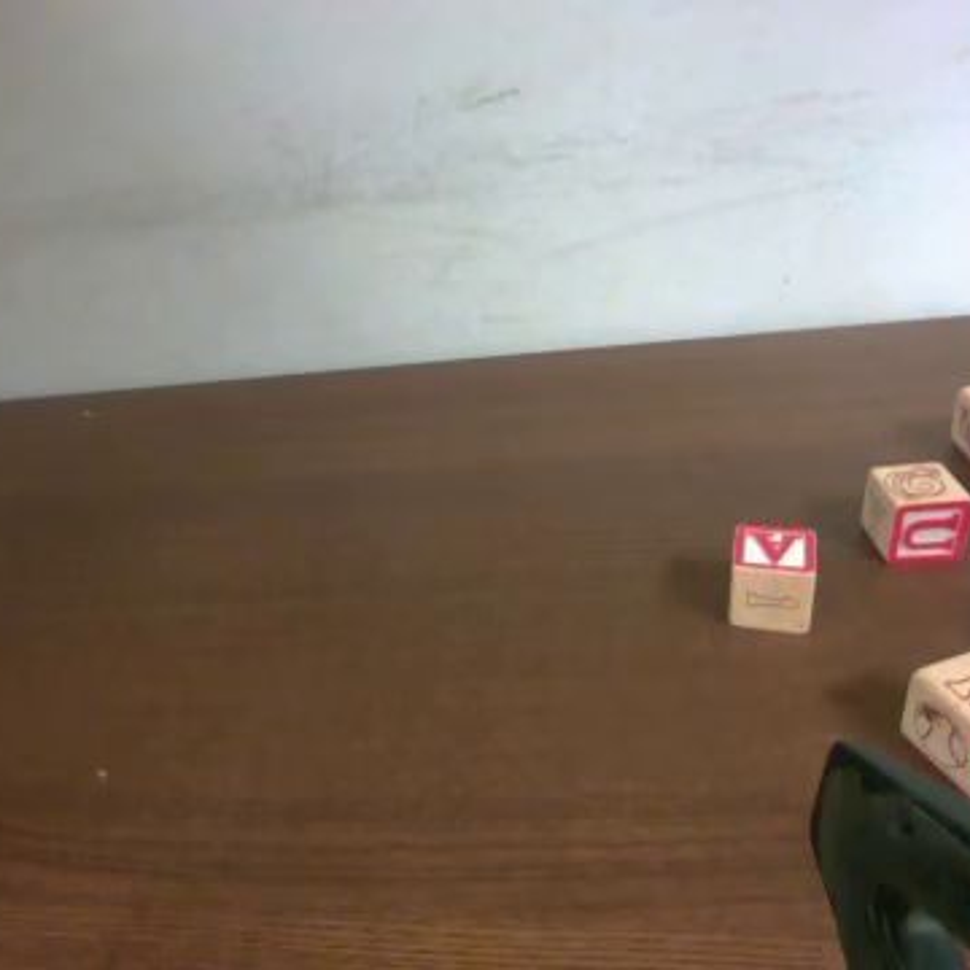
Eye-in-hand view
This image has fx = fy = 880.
<question>In the left-right direction, how far is the red-faced cube @ (x=920, y=510) from the fingers (m)? Positive means right.</question>
<answer>0.216</answer>
<question>How far in front of the tool tip does the red-faced cube @ (x=920, y=510) sit along the tool axis, ignoring sideways offset (m)?</question>
<answer>0.245</answer>
